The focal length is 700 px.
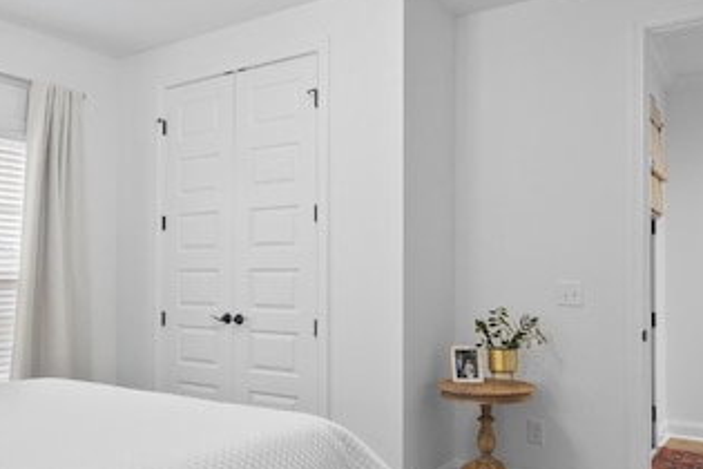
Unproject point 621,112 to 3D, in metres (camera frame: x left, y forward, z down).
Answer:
(-1.27, 3.53, -0.57)

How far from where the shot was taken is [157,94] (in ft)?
14.1

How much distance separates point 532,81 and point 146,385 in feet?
9.36

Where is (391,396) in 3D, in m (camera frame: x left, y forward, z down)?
(-0.18, 3.35, 0.79)

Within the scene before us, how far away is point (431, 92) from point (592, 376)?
5.37 ft

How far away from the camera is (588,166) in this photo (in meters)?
3.60

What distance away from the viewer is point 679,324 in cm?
532

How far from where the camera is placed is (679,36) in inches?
177

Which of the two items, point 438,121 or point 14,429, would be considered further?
point 438,121

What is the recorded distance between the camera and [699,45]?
4671 mm

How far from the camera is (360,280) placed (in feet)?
11.4

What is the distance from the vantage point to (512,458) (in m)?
3.71

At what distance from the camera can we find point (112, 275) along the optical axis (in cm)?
442

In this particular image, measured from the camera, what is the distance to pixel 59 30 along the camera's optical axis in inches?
157

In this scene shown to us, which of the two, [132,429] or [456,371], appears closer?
[132,429]

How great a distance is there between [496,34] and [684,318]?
8.94 ft

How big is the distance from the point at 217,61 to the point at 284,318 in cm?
156

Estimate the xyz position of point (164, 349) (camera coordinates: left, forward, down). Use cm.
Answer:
(117, 418, 72)

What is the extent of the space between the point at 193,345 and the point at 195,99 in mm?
1470

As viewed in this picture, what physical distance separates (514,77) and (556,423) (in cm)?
180
